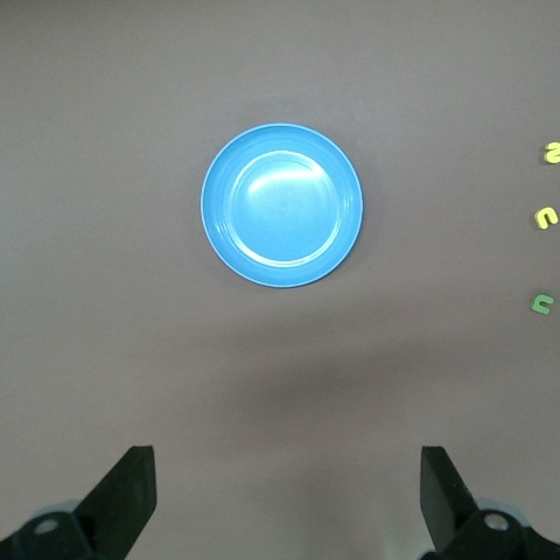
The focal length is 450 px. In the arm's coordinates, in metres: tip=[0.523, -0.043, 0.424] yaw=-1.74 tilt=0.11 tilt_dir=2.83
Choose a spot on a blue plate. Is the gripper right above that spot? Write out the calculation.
Blue plate: pixel (281, 204)
Spot straight below the gripper: (314, 271)
Error right in the picture ≈ -0.039 m
Error up in the picture ≈ 0.084 m
Picture right, in the arm's axes = (cos(yaw), sin(yaw)) = (cos(-1.74), sin(-1.74)) = (-0.168, -0.986)
Picture up, in the arm's axes = (-sin(yaw), cos(yaw)) = (0.986, -0.168)
Move = error right × picture right + error up × picture up = -0.039 × (-0.168, -0.986) + 0.084 × (0.986, -0.168) = (0.089, 0.024) m
Goal = tip + move = (0.523, -0.043) + (0.089, 0.024) = (0.612, -0.019) m
Length of the move = √(0.089² + 0.024²) = 0.092 m
Lined up (within 0.02 m)? 0.092 ≥ 0.02, so no
